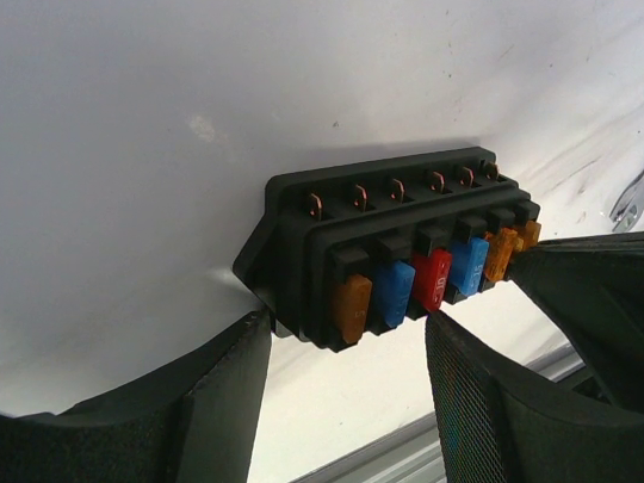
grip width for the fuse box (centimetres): 5.1
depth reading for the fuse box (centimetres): 12.3
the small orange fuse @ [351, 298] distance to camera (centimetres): 12.0
